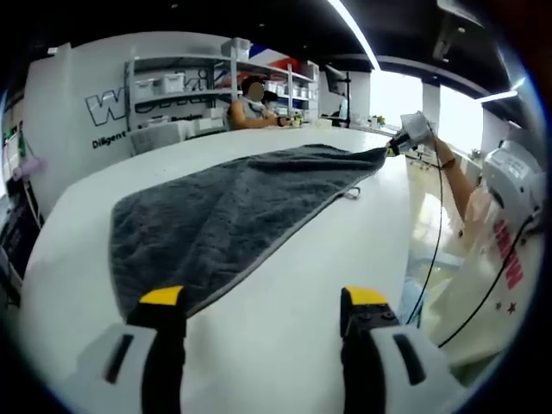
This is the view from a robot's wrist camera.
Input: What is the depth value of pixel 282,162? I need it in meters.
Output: About 0.397 m.
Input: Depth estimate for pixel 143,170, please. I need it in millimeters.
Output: About 506 mm.
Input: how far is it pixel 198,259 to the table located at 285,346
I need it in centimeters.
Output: About 11.6 cm.
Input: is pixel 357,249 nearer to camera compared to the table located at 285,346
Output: No.
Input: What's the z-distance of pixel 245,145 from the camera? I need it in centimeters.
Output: About 71.3 cm.
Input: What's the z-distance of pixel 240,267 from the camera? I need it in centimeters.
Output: About 16.5 cm.
